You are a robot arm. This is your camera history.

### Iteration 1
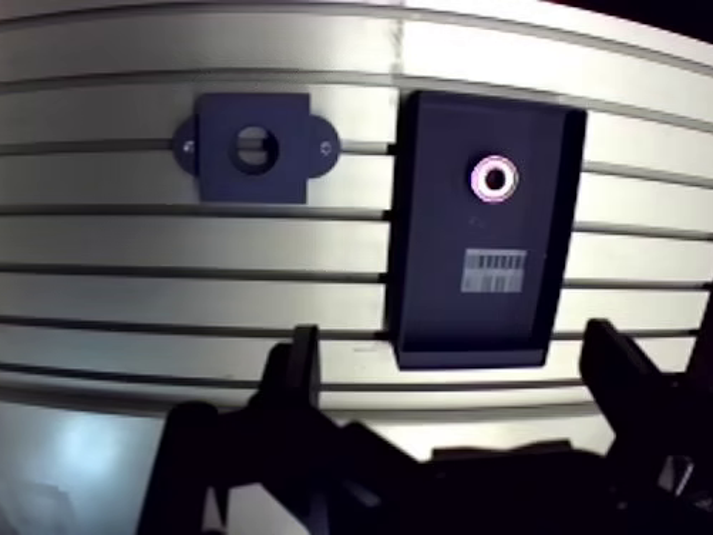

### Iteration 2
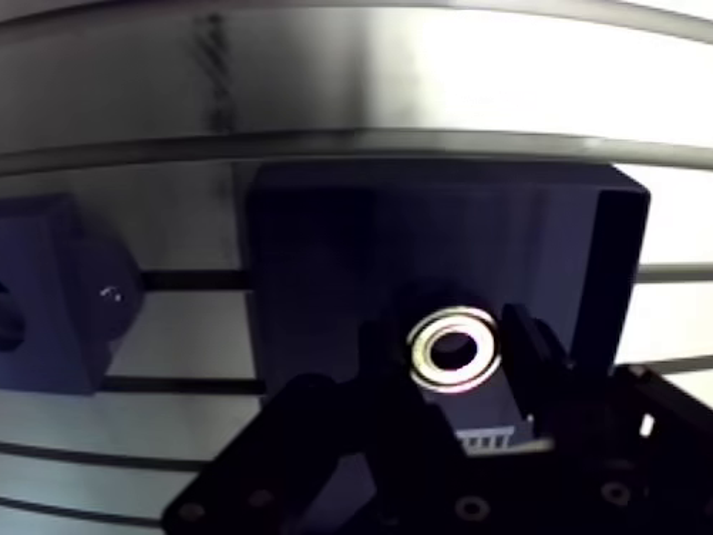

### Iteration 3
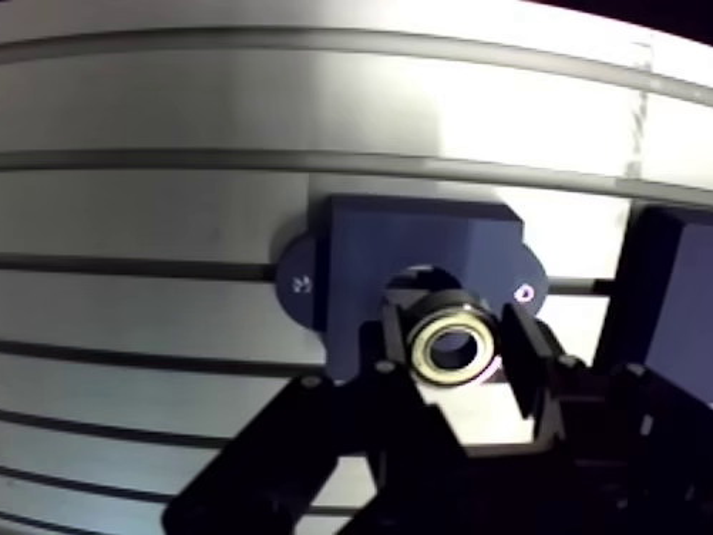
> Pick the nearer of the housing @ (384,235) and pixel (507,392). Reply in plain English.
The housing @ (384,235), I think.
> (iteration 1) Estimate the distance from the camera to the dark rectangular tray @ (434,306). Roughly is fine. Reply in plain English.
Estimated at 17 in.
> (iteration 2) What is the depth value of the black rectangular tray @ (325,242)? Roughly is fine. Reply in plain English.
It's about 7 in away.
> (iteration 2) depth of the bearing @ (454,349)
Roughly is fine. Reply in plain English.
It's about 7 in away.
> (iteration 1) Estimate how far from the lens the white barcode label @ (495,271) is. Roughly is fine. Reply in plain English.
Its depth is about 17 in.
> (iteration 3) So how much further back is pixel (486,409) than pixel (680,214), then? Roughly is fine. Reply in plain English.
About 2 in.
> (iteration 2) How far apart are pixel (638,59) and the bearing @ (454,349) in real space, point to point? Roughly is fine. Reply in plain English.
About 5 in apart.
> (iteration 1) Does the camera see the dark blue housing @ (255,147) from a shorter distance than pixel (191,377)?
Yes.
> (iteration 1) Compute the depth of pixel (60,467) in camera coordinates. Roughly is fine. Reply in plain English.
It's 18 in away.
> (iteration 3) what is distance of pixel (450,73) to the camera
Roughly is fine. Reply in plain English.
Depth: 8 in.
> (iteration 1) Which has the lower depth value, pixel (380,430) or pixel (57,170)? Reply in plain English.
Should be pixel (57,170).
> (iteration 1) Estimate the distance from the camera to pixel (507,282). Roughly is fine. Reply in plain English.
Maybe 17 in.
